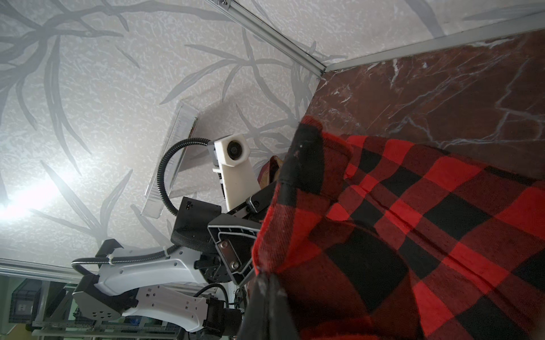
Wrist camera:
Question: whats closer to the camera point (199, 210) or point (334, 187)
Reply in plain English.
Answer: Point (334, 187) is in front.

Question: whats closer to the camera point (88, 243) or point (461, 259)
Reply in plain English.
Answer: Point (461, 259) is in front.

Question: whats closer to the camera point (375, 117) or point (439, 115)
Reply in plain English.
Answer: Point (439, 115) is in front.

Question: Could you estimate how far point (410, 175) is from the camera? Reply in plain English.
Answer: Close to 27.4 centimeters.

Question: Work out how far point (375, 117) is from point (199, 210). Reply in plain English.
Answer: 36.9 centimeters

Question: Point (410, 175) is how far from point (88, 243)? Reply in plain English.
Answer: My estimate is 101.5 centimeters.

